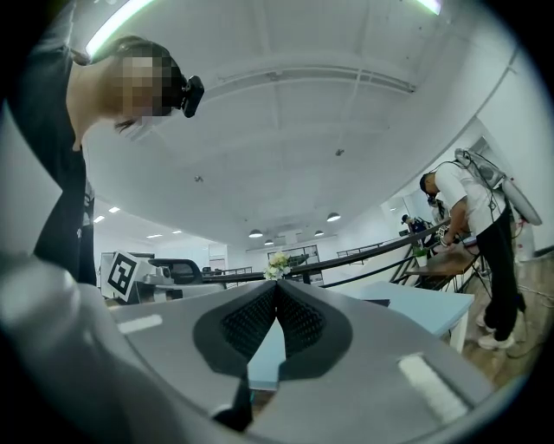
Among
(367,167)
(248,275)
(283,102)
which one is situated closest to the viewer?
(248,275)

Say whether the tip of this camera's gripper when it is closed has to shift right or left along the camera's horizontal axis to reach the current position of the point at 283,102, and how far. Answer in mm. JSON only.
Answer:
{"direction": "right", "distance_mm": 101}

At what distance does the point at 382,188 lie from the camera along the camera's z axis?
3.21m

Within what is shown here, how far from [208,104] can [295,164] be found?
2.56m

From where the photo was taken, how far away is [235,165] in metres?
3.19

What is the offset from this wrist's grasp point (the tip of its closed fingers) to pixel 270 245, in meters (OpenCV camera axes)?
(-0.450, 1.700, 7.362)

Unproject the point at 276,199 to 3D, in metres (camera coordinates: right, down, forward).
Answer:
(-0.069, -0.636, 4.979)

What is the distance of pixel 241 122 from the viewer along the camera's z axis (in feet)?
7.27

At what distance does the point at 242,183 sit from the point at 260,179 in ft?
1.82

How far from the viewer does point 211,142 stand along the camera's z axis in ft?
7.98

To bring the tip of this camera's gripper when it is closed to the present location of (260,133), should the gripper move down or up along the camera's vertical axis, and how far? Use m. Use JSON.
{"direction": "up", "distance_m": 1.805}

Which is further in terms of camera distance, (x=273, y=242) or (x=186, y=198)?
(x=273, y=242)

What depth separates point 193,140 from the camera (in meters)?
2.23

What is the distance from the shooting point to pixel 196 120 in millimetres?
1876

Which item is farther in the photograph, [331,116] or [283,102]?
[331,116]

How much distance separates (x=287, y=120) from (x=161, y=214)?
360.0cm

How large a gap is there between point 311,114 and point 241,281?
311.0 cm

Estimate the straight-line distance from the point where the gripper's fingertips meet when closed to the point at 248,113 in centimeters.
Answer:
283.4

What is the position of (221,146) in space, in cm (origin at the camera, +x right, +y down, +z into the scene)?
(-127.9, -153.3, 260.2)

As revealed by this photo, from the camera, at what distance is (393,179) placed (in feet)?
8.95

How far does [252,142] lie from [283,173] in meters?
1.40

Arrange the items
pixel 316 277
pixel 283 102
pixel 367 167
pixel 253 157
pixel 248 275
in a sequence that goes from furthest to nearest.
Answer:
pixel 316 277, pixel 367 167, pixel 253 157, pixel 283 102, pixel 248 275

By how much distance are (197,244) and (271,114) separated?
243.87 inches

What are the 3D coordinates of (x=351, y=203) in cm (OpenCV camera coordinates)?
(302.6, -50.4, 497.4)

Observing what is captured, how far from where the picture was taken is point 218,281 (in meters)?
1.22

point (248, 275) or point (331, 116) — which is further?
point (331, 116)

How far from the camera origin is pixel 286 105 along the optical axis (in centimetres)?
203.8
